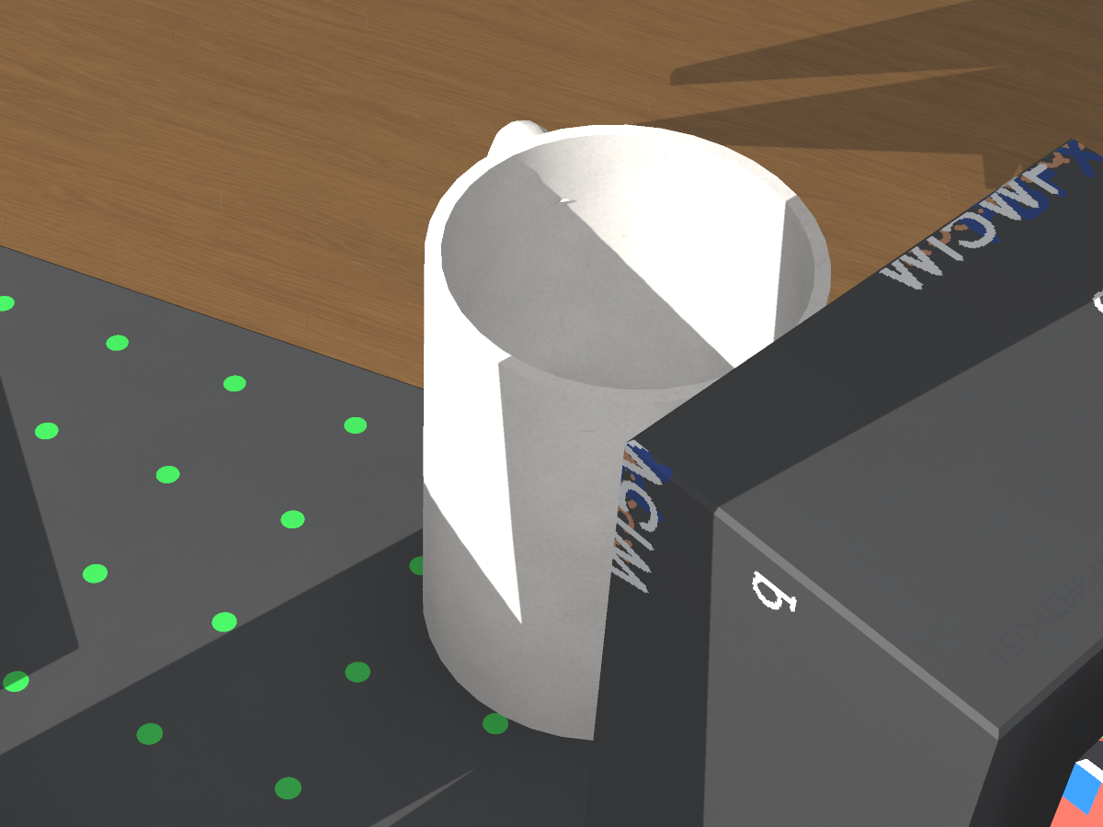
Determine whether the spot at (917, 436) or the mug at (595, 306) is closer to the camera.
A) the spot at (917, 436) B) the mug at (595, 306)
A
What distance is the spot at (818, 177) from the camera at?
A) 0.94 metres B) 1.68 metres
B
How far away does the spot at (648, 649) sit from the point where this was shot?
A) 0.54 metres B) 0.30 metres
B
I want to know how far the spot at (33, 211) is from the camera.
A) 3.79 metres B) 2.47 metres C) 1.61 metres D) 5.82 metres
C
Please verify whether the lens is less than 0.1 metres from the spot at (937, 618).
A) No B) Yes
A
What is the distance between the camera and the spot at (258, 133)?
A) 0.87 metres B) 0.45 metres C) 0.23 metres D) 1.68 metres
D
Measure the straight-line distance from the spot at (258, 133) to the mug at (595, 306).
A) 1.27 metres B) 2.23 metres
A
